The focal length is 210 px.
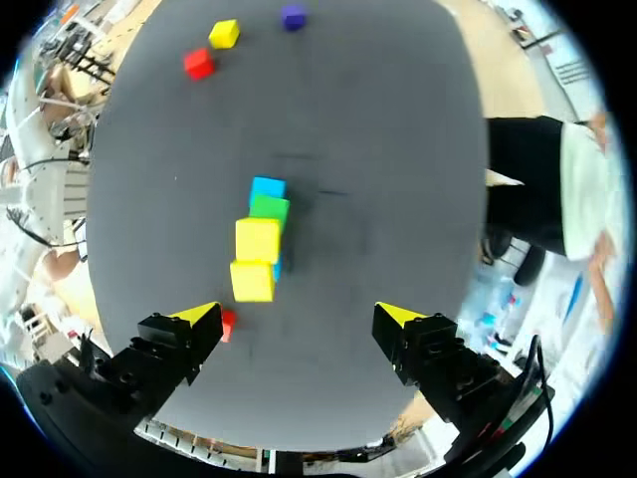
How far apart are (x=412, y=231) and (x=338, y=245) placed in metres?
0.101

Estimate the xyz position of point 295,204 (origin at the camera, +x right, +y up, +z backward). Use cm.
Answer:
(-1.0, 3.1, -23.6)

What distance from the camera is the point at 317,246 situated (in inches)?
9.62

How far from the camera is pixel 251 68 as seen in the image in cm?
20.5

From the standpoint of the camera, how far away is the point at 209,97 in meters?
0.209

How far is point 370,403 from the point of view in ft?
0.986

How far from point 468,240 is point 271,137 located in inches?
12.55

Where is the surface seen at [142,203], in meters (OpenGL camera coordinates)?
(-0.221, 0.039, -0.225)

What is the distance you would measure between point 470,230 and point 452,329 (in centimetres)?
27.9

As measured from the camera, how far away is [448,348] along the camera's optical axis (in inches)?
2.20

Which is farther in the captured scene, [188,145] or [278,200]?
[188,145]

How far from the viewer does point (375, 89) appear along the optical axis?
0.705ft

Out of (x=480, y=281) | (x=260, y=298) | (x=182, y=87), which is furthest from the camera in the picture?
(x=480, y=281)

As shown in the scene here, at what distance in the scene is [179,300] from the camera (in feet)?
0.812

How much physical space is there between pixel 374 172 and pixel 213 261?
0.223 m

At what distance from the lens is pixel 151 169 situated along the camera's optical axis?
0.718 ft

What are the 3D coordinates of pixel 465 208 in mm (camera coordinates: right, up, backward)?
(241, 35, -246)

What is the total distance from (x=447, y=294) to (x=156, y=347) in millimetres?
357

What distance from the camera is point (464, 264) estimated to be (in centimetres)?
26.1

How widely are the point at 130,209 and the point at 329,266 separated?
28.9 centimetres

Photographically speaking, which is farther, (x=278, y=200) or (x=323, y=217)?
(x=323, y=217)

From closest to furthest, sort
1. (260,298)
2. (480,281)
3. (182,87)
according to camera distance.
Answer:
(260,298)
(182,87)
(480,281)
